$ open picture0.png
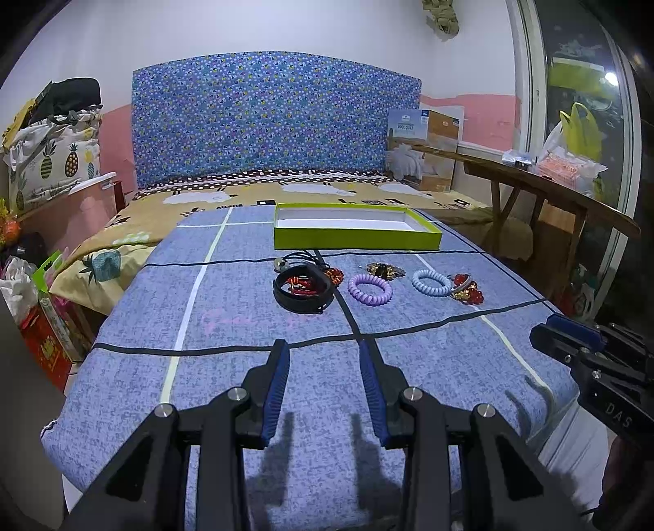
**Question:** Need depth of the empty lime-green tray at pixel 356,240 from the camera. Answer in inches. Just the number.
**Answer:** 14.7

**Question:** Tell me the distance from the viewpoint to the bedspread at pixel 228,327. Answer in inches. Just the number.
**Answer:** 8.4

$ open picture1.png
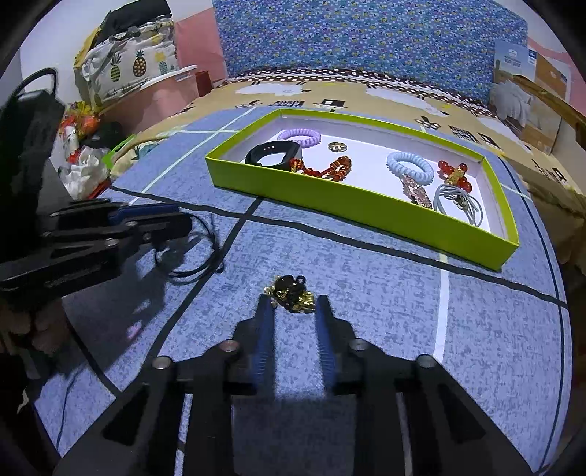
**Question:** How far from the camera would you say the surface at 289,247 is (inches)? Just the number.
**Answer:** 6.1

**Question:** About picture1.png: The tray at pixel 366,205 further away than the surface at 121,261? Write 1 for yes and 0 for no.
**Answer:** 1

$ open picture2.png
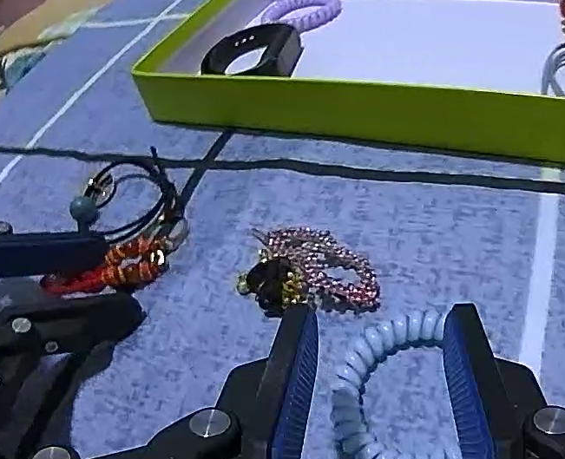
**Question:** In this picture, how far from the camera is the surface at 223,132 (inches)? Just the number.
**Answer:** 10.6

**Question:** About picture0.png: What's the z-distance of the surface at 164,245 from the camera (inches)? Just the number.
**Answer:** 14.0

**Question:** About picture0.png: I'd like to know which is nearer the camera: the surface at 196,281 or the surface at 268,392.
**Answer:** surface at 268,392

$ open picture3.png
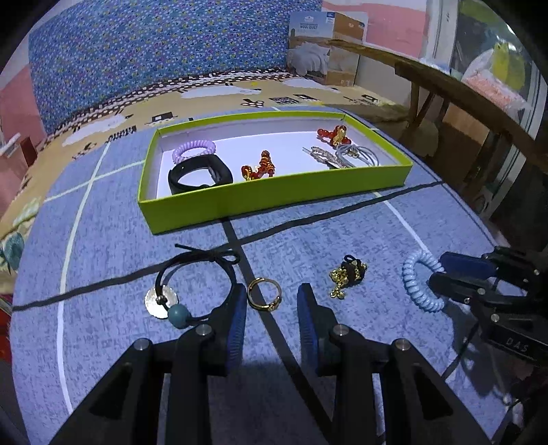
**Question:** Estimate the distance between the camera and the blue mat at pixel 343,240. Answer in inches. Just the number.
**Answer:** 6.2

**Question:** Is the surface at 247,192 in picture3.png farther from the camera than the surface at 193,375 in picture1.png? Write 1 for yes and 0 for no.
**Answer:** 1

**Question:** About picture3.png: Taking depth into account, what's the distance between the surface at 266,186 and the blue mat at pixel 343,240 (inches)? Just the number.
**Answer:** 2.8

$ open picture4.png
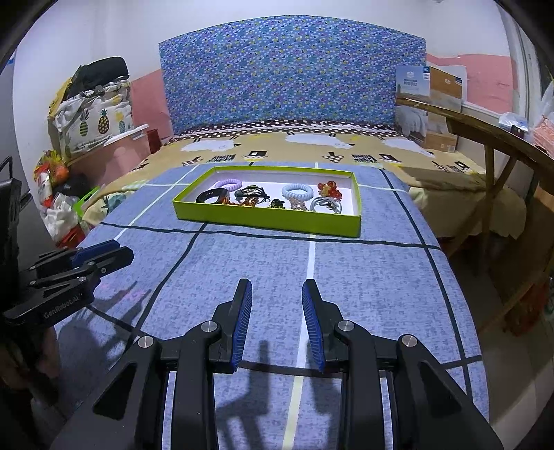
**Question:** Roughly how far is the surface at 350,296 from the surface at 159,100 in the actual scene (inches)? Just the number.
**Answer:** 69.7

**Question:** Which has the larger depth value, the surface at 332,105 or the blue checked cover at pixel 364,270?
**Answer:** surface at 332,105

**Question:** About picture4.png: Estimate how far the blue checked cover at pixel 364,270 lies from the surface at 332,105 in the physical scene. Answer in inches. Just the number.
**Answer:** 55.1

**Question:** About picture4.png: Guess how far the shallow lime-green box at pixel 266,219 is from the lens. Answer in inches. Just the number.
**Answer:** 11.0

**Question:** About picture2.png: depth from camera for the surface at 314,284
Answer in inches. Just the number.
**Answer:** 6.9

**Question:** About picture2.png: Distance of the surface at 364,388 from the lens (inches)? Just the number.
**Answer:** 6.1

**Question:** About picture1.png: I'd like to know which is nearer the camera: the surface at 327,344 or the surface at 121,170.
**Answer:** surface at 327,344

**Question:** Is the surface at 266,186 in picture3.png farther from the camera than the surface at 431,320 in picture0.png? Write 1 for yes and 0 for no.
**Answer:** 0

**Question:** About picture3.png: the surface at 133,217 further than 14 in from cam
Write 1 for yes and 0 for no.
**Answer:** 0

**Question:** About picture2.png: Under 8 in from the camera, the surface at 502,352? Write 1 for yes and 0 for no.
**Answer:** 1

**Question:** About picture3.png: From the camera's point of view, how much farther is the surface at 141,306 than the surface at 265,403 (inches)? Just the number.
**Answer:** 1.1

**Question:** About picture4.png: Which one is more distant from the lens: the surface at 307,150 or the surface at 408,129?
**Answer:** surface at 408,129

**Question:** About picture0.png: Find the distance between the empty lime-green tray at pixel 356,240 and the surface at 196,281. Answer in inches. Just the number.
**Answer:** 9.2

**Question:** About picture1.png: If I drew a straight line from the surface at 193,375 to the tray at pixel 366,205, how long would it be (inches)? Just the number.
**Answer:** 5.5

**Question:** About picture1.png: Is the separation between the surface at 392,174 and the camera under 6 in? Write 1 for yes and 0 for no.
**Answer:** 0

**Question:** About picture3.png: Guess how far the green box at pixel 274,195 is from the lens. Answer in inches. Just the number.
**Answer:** 6.4

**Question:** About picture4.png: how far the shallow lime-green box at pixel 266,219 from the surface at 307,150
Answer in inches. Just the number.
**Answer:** 25.4

